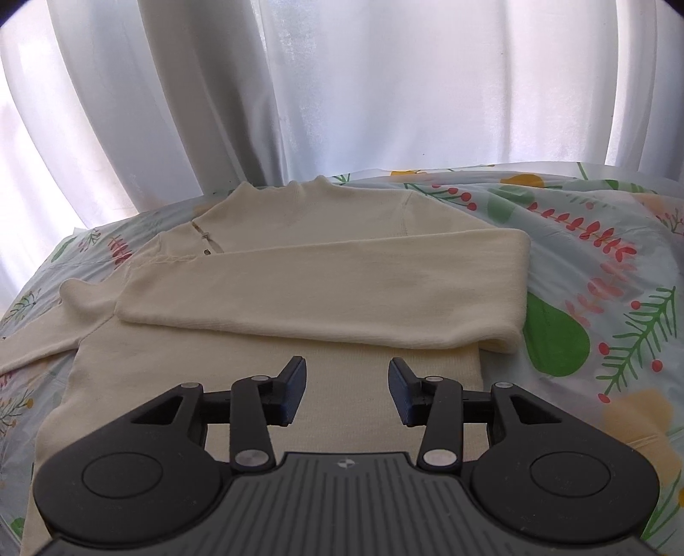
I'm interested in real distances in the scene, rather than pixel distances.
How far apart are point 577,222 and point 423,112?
0.249m

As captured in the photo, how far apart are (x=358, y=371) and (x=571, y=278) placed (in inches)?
7.62

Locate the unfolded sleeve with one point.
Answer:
(39,338)

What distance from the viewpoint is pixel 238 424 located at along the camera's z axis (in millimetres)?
68

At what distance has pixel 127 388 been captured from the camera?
21.8 cm

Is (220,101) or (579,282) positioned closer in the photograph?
(579,282)

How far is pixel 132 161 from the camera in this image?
1.381ft

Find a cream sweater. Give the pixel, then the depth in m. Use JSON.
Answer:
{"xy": [299, 282], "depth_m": 0.268}

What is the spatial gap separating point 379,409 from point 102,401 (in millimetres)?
239

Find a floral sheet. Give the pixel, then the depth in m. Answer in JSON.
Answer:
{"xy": [599, 265], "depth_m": 0.217}

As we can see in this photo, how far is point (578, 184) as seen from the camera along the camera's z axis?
1.063ft

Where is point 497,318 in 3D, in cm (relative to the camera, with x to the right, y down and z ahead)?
(10.0, 1.9, 19.5)

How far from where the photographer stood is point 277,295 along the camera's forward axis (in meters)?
0.263

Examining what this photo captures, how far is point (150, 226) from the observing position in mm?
429

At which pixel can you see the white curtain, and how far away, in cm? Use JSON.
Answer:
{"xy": [342, 86], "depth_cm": 36.0}

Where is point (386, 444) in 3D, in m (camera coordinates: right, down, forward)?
(0.022, 0.086, 0.162)

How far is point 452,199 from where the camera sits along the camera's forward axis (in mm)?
325

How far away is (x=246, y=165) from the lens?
45.1 centimetres

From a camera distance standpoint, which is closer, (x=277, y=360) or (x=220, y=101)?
(x=277, y=360)

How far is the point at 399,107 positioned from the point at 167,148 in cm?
35.6

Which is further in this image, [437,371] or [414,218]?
[414,218]
